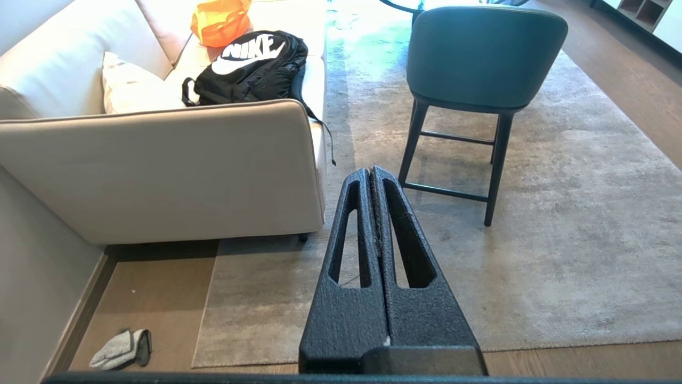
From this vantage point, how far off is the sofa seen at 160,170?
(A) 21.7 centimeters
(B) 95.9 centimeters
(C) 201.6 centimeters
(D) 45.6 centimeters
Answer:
B
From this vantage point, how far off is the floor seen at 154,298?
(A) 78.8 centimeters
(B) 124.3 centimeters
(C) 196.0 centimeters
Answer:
B
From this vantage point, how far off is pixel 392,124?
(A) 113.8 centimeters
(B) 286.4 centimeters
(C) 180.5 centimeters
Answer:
C
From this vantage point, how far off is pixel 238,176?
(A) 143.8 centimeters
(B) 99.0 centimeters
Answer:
B
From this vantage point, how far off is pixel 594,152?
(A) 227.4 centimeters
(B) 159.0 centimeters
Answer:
B
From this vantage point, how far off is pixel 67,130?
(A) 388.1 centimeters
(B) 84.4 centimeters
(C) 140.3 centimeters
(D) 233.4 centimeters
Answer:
B
